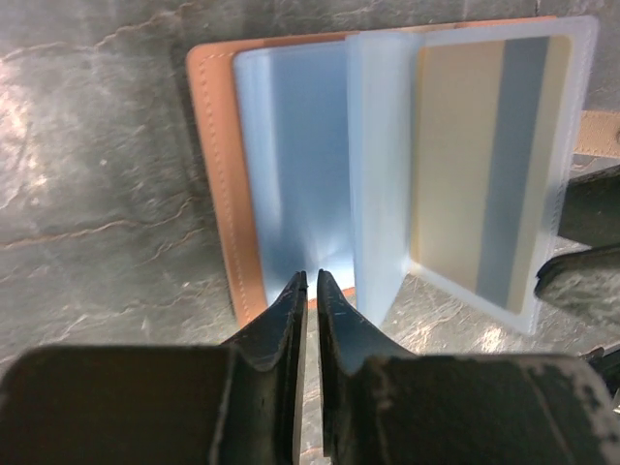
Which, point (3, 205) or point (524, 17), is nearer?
point (3, 205)

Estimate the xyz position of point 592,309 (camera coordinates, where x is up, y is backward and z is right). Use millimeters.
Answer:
(-18, -88, 65)

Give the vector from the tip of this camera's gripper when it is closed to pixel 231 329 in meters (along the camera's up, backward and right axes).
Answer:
(-0.019, -0.004, -0.032)

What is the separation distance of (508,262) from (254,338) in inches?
3.44

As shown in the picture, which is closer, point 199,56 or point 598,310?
point 598,310

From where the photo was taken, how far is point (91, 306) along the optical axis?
125 millimetres

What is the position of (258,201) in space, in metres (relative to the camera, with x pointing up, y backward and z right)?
(0.011, -0.130, -0.020)

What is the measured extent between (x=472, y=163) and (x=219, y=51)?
0.282 ft

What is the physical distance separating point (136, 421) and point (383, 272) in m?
0.13

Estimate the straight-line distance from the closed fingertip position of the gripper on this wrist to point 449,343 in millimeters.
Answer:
119

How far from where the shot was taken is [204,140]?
0.12 meters

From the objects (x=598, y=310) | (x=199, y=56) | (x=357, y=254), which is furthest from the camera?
(x=357, y=254)

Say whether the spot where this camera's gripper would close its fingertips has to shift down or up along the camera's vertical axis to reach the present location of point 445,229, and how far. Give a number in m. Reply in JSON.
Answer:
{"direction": "up", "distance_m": 0.021}

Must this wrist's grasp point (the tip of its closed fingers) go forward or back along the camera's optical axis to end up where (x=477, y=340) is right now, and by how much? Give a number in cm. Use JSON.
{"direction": "forward", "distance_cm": 8.7}

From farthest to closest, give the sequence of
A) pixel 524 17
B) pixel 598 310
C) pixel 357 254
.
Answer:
pixel 524 17, pixel 357 254, pixel 598 310

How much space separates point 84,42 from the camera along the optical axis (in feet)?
0.33

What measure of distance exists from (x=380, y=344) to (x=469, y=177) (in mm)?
72

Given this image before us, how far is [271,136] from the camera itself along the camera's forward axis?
0.12 m

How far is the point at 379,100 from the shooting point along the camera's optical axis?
119 millimetres

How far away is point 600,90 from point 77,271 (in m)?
0.26

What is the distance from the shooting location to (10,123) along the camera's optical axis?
9.9 cm

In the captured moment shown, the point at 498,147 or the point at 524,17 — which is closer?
the point at 498,147

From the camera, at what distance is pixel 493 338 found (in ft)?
0.80

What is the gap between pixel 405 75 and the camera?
125mm

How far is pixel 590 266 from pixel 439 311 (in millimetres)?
130

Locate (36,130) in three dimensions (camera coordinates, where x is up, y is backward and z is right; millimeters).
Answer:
(28, -102, -76)

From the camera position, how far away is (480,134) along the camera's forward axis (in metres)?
0.12
